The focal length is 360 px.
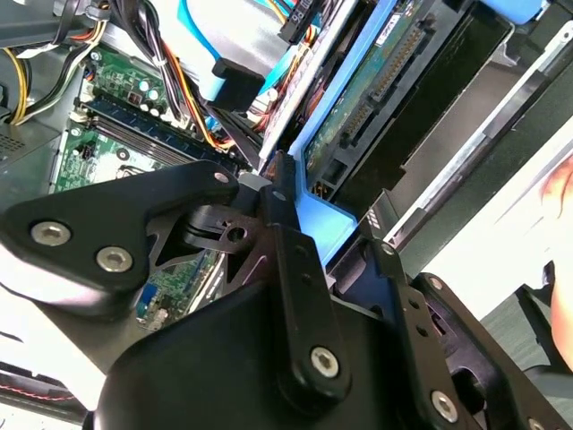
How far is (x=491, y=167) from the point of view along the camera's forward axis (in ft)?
0.526

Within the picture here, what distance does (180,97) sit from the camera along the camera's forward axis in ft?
0.837

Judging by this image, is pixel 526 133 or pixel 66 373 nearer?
pixel 66 373

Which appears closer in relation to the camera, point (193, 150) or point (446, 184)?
point (446, 184)

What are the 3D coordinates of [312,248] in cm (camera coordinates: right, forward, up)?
(0.7, 9.2, -0.9)

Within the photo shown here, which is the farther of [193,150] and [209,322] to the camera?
[193,150]

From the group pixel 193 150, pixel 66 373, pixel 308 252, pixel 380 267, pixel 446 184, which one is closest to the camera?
pixel 66 373

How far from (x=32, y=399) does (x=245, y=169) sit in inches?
9.82

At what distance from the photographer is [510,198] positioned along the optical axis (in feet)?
1.199

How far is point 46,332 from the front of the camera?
6.1 cm

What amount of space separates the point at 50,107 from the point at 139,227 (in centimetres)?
31.5

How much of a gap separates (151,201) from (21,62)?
26.5 centimetres

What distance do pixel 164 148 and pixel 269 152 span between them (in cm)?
15.5

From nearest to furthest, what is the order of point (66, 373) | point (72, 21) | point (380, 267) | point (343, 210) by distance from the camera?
1. point (66, 373)
2. point (380, 267)
3. point (343, 210)
4. point (72, 21)

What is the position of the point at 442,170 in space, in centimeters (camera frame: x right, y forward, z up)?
(7.5, 16.9, 2.0)

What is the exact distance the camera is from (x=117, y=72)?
290mm

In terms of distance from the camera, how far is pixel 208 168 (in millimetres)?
111

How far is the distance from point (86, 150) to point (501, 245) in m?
0.442

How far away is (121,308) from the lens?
2.53 inches

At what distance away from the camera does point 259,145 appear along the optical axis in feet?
0.845

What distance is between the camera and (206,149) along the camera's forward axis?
311mm

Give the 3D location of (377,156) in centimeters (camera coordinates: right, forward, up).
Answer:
(3.4, 13.2, 2.1)

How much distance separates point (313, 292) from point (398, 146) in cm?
7.5
